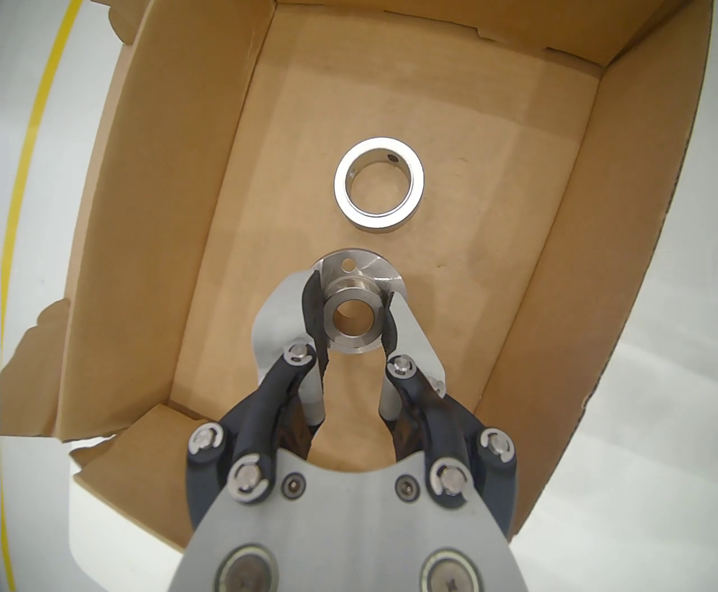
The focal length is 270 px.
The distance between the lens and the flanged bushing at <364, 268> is thirteen centimetres.
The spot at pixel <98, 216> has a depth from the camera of thirteen centimetres.
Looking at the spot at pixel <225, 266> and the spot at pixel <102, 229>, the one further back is the spot at pixel <225, 266>.
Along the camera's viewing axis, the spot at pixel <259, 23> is sixteen centimetres out.
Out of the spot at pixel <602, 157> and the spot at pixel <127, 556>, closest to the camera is the spot at pixel <602, 157>.
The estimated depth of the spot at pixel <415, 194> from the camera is fourteen centimetres.
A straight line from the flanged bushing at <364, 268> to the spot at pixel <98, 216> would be fourteen centimetres long.
